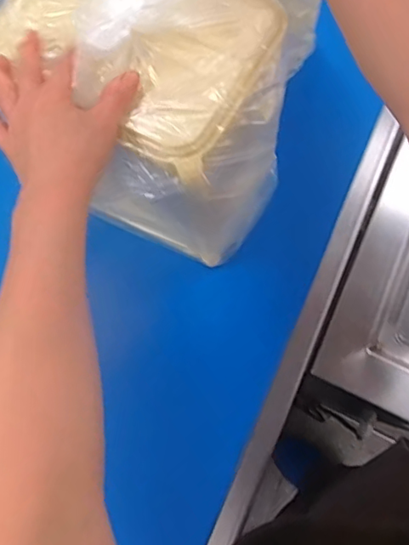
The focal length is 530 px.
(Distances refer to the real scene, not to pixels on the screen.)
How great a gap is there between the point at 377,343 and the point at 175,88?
39.2 cm

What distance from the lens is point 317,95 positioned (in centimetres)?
72.8

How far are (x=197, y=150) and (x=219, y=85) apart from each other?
6.2 cm

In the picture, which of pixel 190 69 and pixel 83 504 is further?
pixel 190 69

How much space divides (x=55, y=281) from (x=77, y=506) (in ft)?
0.405

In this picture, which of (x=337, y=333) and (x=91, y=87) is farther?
(x=337, y=333)

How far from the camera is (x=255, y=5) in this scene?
1.403 ft

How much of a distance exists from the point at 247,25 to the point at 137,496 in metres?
0.442

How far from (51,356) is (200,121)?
20.8 centimetres

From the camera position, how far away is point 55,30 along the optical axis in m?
0.448

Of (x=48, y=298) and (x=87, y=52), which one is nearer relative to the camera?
(x=48, y=298)

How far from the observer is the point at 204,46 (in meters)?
0.421

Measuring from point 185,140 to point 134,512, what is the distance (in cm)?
34.5

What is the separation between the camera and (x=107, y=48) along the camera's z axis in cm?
41.7

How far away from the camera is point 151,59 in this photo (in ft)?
1.392

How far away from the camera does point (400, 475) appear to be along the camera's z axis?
31.4 centimetres

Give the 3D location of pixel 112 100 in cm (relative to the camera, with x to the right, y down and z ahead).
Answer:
(-7.2, -13.5, 40.5)

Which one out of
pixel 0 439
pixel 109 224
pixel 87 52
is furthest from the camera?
pixel 109 224

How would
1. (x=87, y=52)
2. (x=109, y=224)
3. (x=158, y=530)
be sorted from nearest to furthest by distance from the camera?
(x=87, y=52) < (x=158, y=530) < (x=109, y=224)

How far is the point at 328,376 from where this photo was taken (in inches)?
24.43

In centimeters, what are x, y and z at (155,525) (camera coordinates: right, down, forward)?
(-4.3, 22.8, 53.3)

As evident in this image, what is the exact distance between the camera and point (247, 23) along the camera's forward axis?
16.52 inches

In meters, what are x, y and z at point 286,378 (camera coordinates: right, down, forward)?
(0.096, 0.119, 0.632)
